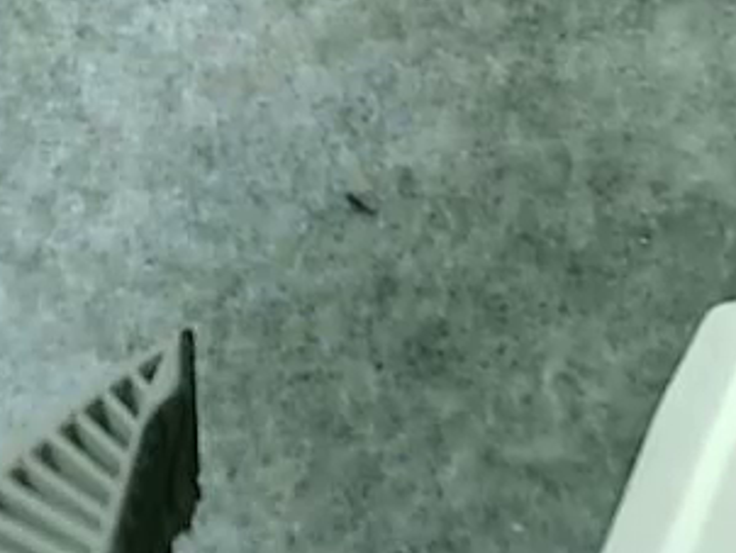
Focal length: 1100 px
Question: depth from camera for the point at [69, 130]
Answer: 141 mm

Question: Guess how far the point at [118, 325] is from the lens.
Answer: 144 mm

Question: If I drew a straight line from the point at [571, 135] to the point at [335, 356], how long would it be?
Answer: 44 mm

Question: Estimate the distance between the camera and the point at [571, 135].
Answer: 151 mm

